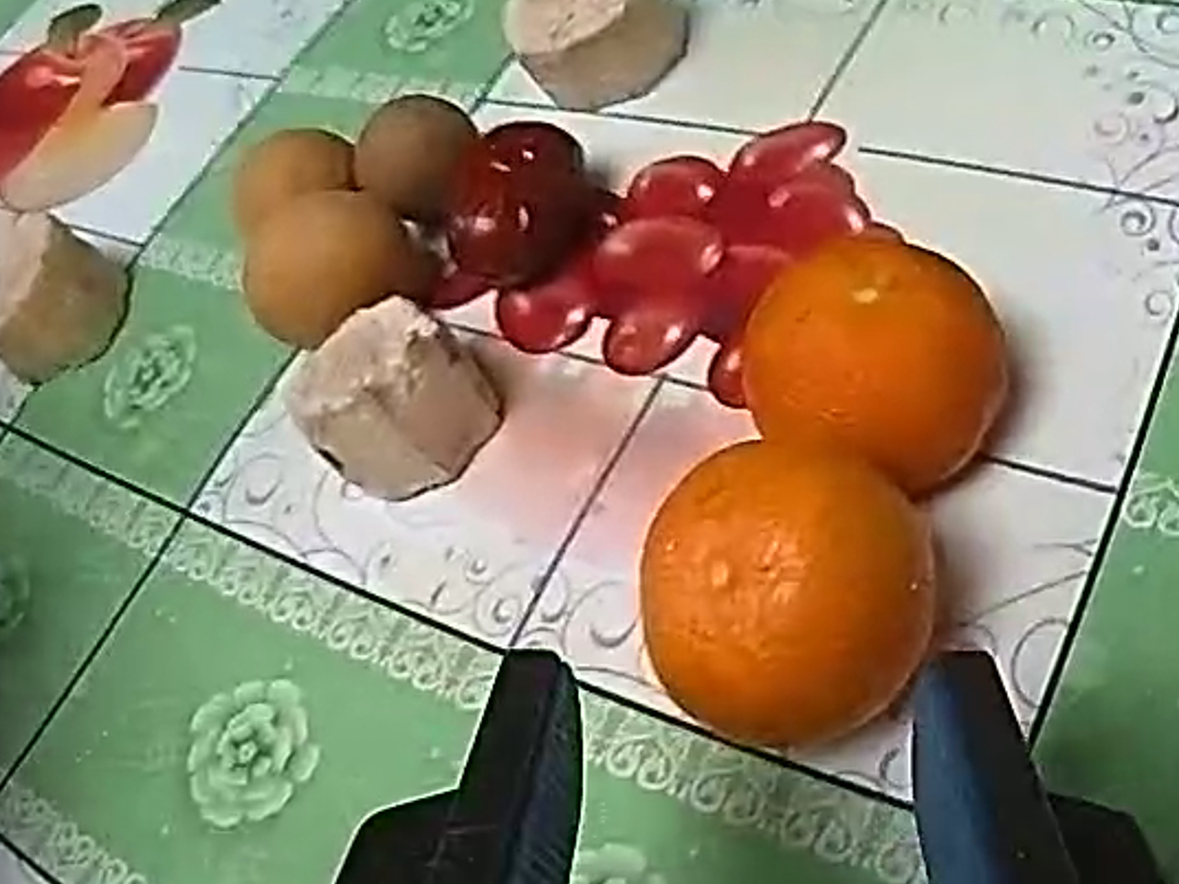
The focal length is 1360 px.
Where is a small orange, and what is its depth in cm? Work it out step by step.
Location: (779, 561)
Endpoints: (788, 443), (788, 744)
Size in the image = 744 − 443 = 301 px
Physical size ≈ 3.2 cm
Depth = focal length × physical size ÷ size in the image = 1360 × 3.2 ÷ 301 = 14.5 cm
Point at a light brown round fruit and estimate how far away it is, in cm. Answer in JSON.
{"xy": [328, 253], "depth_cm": 20.4}
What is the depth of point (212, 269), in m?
0.243
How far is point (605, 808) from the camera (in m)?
0.156
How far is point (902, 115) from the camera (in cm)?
21.7
